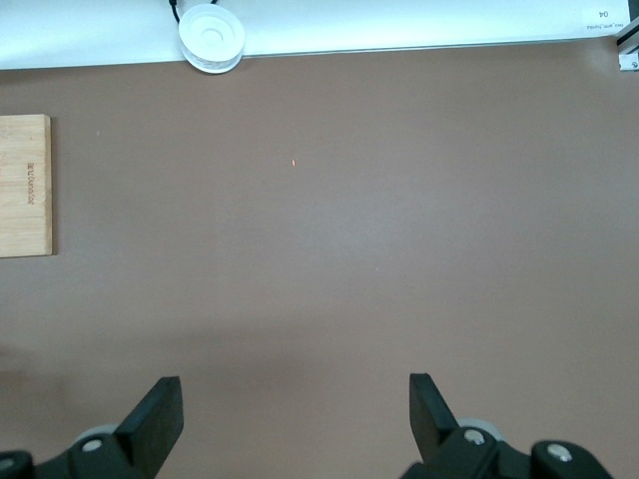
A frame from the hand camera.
<question>Camera-to-surface at column 536, row 308 range (centimeters)? Number only.</question>
<answer>66.2</answer>
<question>Compute the depth of the surface at column 190, row 109 in camera coordinates. [centimeters] Number only.</question>
<answer>67.1</answer>
<question>The surface at column 531, row 257 is how far from the camera (centimeters)? Number only.</question>
<answer>66.7</answer>
<question>Give the depth of the surface at column 417, row 29 relative to the camera. [centimeters] Number only.</question>
<answer>68.7</answer>
<question>i need the depth for the surface at column 60, row 215
[centimeters] Number only.</question>
<answer>65.4</answer>
<question>Let me know the depth of the surface at column 331, row 228. [centimeters] Number only.</question>
<answer>66.4</answer>
<question>What's the depth of the surface at column 314, row 390 in this frame (centimeters)? Number only.</question>
<answer>64.5</answer>
<question>Please compute the straight-line distance between the surface at column 417, row 29 and the surface at column 531, row 257. [centimeters] Number only.</question>
<answer>45.3</answer>
